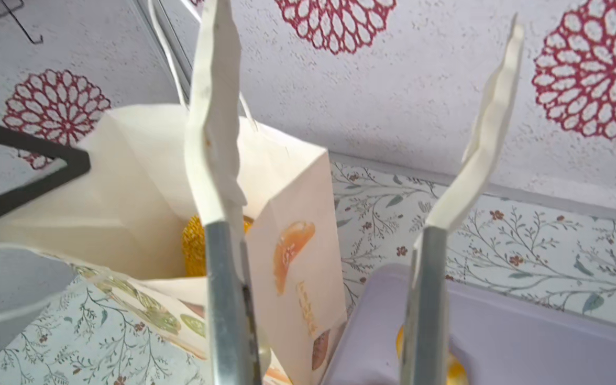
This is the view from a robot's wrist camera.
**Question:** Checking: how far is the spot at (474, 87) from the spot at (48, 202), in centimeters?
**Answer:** The distance is about 50.1 cm.

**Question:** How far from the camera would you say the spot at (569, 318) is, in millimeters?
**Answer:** Close to 358 mm.

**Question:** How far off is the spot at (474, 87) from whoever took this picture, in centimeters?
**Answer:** Roughly 49.1 cm from the viewpoint.

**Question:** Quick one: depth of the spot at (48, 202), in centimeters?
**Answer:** I'd estimate 29.1 cm.

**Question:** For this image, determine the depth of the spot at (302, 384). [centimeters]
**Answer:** It's 34.4 cm away.

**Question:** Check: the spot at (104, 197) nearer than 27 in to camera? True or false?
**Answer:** True.

